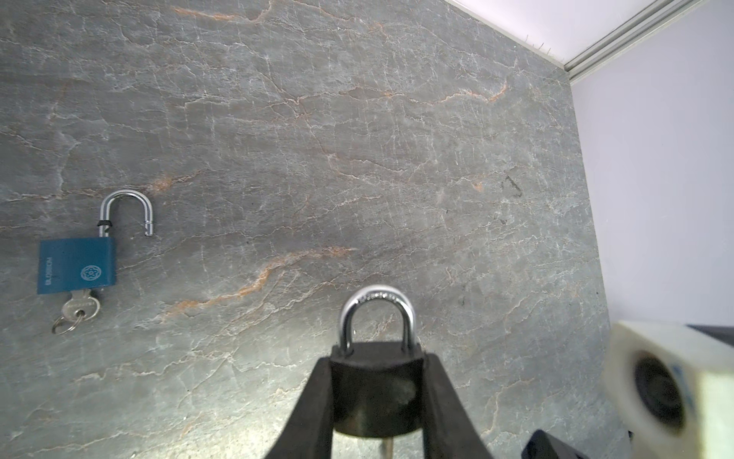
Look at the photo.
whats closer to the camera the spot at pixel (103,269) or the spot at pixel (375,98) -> The spot at pixel (103,269)
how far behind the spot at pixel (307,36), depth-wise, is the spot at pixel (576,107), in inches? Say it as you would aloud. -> Eleven inches
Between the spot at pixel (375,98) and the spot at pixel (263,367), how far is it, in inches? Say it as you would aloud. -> Twelve inches
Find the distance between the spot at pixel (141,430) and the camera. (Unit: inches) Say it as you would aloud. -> Eight inches
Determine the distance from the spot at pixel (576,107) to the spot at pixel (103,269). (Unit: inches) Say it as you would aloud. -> Thirty-two inches
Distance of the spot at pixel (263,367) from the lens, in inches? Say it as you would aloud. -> Nine inches
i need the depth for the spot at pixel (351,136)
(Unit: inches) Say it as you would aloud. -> Twelve inches
